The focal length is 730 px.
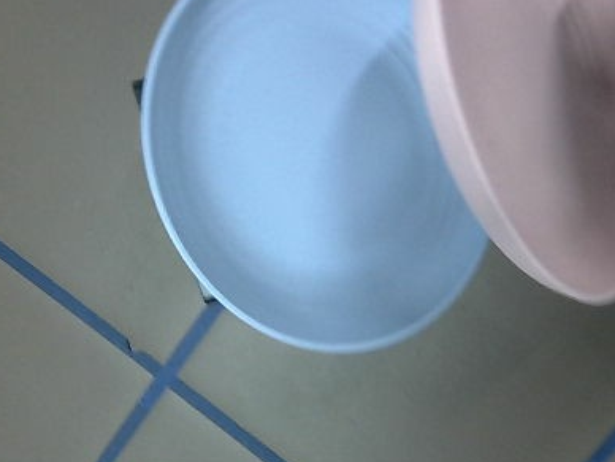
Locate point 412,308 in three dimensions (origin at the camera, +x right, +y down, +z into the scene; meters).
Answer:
(0.055, 0.041, 0.384)

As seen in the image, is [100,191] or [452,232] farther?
[100,191]

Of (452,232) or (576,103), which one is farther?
(452,232)

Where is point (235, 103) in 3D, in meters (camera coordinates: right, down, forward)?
(-0.038, -0.068, 0.394)

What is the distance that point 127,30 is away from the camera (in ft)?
1.478

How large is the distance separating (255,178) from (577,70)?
0.586 ft

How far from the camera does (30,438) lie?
0.508 metres

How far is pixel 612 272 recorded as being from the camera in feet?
1.112

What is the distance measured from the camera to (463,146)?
0.259m

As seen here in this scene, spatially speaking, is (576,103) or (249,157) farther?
(249,157)

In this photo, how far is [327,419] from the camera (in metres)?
0.472

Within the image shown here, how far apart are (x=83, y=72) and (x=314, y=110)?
0.156 meters

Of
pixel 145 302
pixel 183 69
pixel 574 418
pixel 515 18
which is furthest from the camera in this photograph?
pixel 145 302

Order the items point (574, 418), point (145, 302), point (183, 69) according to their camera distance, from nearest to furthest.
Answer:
point (183, 69)
point (574, 418)
point (145, 302)

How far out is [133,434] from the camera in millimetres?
495

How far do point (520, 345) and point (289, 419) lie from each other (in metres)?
0.154

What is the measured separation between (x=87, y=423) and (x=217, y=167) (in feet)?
0.707

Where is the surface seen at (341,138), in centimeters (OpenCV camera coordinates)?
(1.9, -5.1, 40.6)

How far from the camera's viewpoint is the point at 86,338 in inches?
19.27

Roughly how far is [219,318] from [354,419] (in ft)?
0.352

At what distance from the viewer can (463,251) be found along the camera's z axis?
0.389 m

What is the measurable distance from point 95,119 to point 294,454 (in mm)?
247

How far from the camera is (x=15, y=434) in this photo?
0.509 meters
